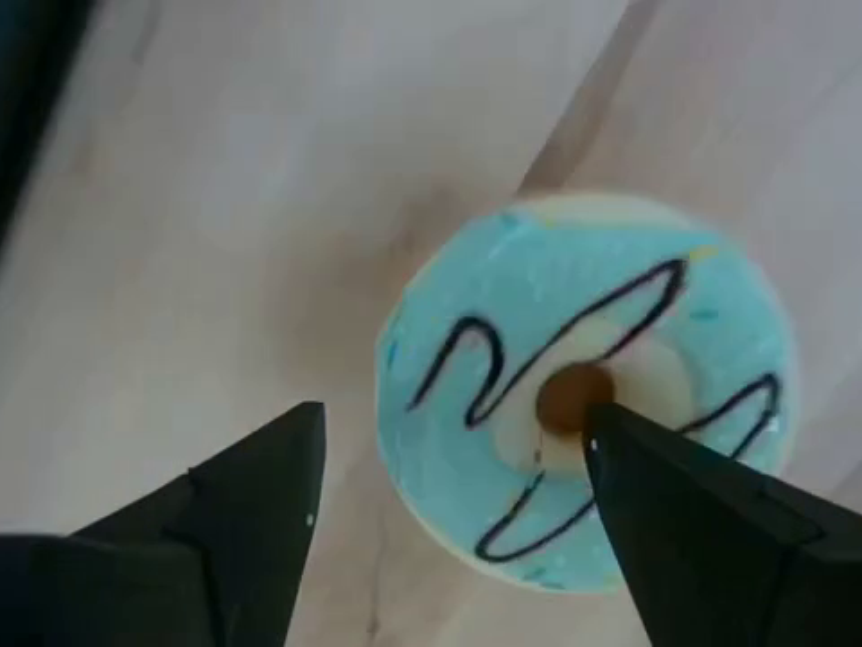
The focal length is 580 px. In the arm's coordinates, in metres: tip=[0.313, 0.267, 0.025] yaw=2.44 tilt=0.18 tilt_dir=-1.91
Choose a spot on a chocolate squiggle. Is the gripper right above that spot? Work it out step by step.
Chocolate squiggle: at (672, 268)
Going straight down, the gripper lands at: (459, 431)
Offset right in the image ≈ 0.036 m
Offset up in the image ≈ 0.030 m
Image right, in the arm's axes = (cos(yaw), sin(yaw)) = (cos(2.44), sin(2.44)) = (-0.764, 0.645)
Image up, in the arm's axes = (-sin(yaw), cos(yaw)) = (-0.645, -0.764)
Move = offset right × image right + offset up × image up = 0.036 × (-0.764, 0.645) + 0.030 × (-0.645, -0.764) = (-0.047, 0.000) m
Goal = tip + move = (0.313, 0.267) + (-0.047, 0.000) = (0.266, 0.267) m
Length of the move = √((-0.047)² + 0.000²) = 0.047 m
Lined up (within 0.02 m)? 0.047 ≥ 0.02, so no
